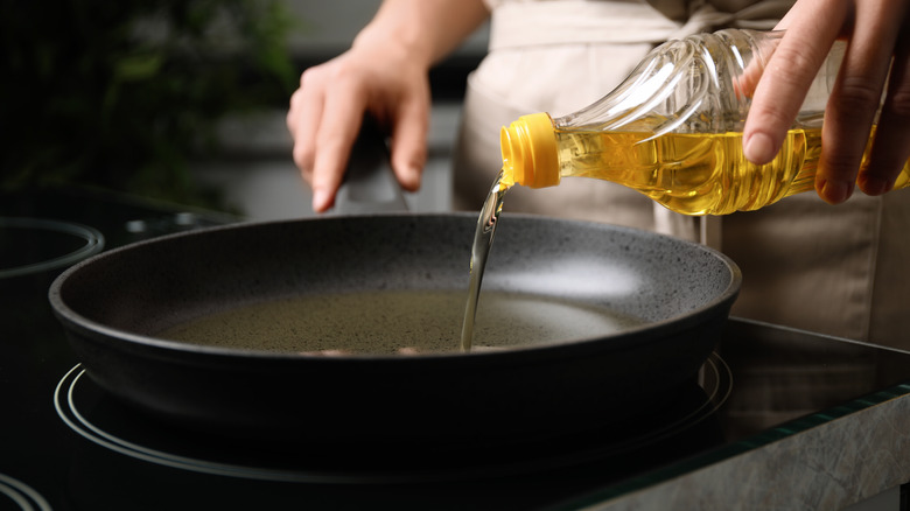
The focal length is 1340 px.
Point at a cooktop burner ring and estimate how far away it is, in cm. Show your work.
Location: (366, 470)
Edges: (77, 433), (712, 414)
Apparent size = sqrt((712 - 77)^2 + (433 - 414)^2) = 635 px
Real size: about 24.6 cm
Depth = focal length * real size / apparent size = 1340 * 24.6 / 635 = 51.9 cm
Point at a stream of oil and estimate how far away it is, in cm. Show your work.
Location: (482, 257)
Edges: (463, 350), (501, 170)
Apparent size = sqrt((501 - 463)^2 + (350 - 170)^2) = 184 px
Real size: about 8.9 cm
Depth = focal length * real size / apparent size = 1340 * 8.9 / 184 = 64.8 cm
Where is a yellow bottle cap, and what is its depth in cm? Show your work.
Location: (530, 152)
Edges: (529, 116), (531, 187)
Apparent size = sqrt((531 - 529)^2 + (187 - 116)^2) = 71 px
Real size: about 3.2 cm
Depth = focal length * real size / apparent size = 1340 * 3.2 / 71 = 60.4 cm
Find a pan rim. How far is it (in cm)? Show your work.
Location: (445, 356)
Edges: (57, 314), (739, 291)
Apparent size = sqrt((739 - 57)^2 + (314 - 291)^2) = 682 px
Real size: about 25.9 cm
Depth = focal length * real size / apparent size = 1340 * 25.9 / 682 = 50.9 cm
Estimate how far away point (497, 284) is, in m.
0.777
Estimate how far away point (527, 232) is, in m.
0.776
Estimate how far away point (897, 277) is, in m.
0.821
